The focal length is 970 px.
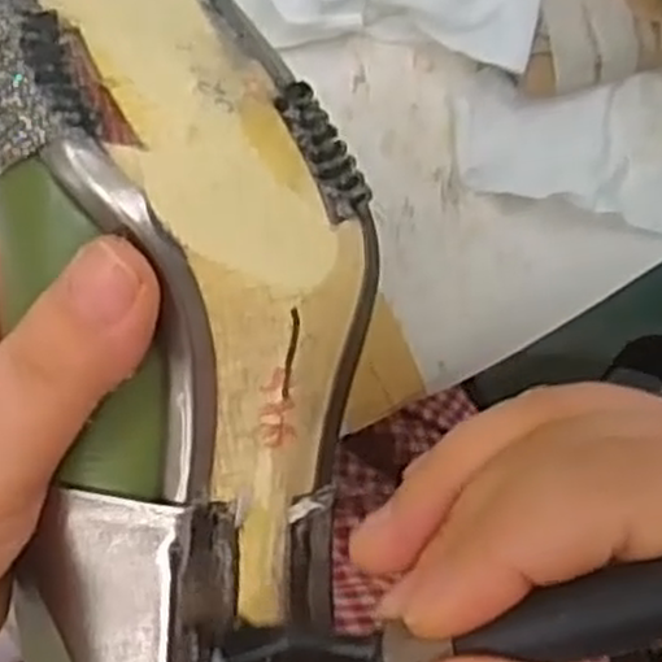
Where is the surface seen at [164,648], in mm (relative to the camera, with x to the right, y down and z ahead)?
(-35, 67, 204)

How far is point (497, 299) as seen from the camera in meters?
0.375

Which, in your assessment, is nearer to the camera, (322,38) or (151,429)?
(151,429)

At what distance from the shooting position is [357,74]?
1.182 feet

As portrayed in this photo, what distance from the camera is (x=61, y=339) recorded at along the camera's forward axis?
0.182 meters

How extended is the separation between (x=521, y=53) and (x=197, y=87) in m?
0.171

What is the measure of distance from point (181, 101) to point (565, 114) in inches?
8.05

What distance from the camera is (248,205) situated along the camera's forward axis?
206mm

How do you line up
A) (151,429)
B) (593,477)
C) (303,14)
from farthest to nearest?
(303,14) > (151,429) > (593,477)

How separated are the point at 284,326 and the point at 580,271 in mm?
201

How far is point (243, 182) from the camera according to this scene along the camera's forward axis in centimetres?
20.7

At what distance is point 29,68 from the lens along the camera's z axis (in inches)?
7.33

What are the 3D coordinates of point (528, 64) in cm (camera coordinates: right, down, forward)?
(7.1, -9.6, 35.8)

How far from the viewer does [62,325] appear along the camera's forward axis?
0.182 metres

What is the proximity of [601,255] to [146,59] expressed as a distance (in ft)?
0.727

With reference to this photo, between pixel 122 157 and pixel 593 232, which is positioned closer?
pixel 122 157

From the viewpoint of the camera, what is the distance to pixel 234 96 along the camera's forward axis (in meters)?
0.219

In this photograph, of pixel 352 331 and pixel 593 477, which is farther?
pixel 352 331

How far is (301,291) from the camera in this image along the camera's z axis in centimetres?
20.8

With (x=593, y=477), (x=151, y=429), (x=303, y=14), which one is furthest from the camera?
(x=303, y=14)

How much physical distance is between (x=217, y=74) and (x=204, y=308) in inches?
2.26

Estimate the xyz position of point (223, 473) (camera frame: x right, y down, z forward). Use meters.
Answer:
(-0.023, 0.031, 0.208)

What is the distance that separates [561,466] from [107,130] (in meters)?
0.106
